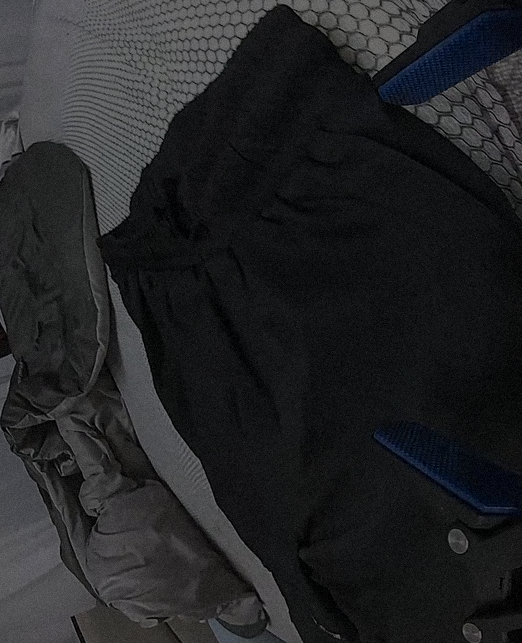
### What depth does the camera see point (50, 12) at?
Approx. 41.4 cm

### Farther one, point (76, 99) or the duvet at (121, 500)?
The duvet at (121, 500)

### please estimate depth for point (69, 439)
Approx. 93.6 cm

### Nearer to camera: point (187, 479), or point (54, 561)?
Point (187, 479)

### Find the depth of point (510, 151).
Approx. 12.7 cm

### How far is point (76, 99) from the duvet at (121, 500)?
Approx. 88.0 cm

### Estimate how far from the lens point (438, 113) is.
Approx. 12.6 cm

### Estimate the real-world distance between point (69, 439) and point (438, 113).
Approx. 109.1 cm

